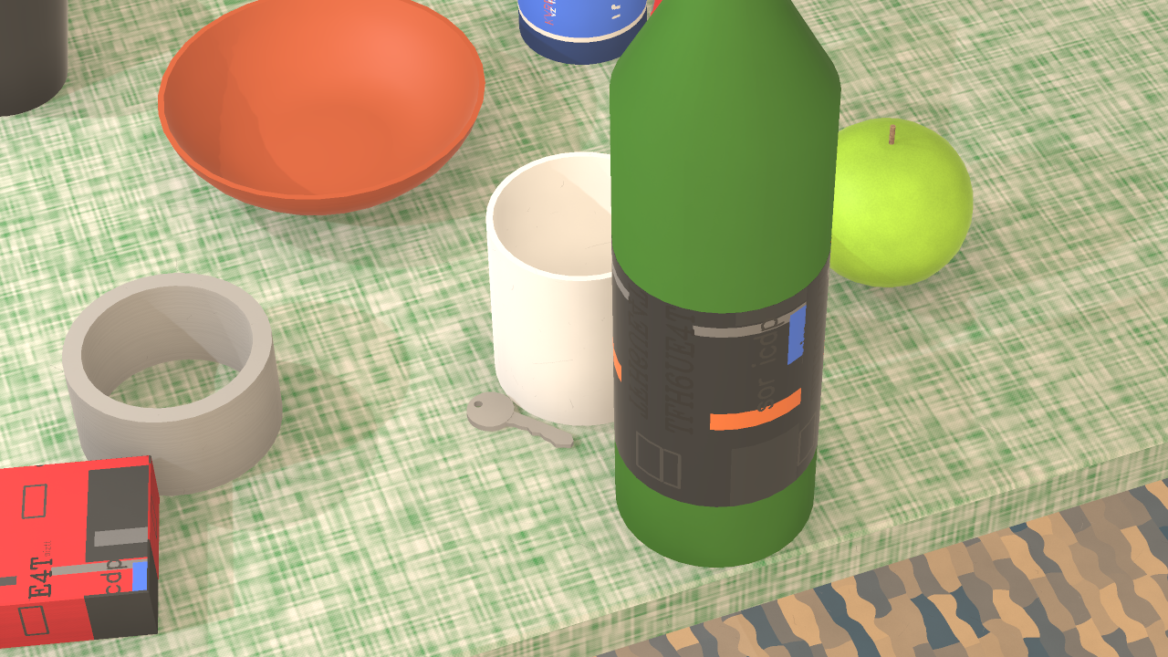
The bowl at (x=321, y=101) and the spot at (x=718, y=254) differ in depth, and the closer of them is the spot at (x=718, y=254).
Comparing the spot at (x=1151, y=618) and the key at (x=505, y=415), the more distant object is the spot at (x=1151, y=618).
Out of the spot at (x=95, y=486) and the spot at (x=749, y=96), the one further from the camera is the spot at (x=95, y=486).
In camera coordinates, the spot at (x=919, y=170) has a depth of 47.4 inches.
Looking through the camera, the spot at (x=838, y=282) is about 49.4 inches away.
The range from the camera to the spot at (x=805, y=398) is 42.6 inches.
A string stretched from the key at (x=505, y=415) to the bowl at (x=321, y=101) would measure 9.5 inches.
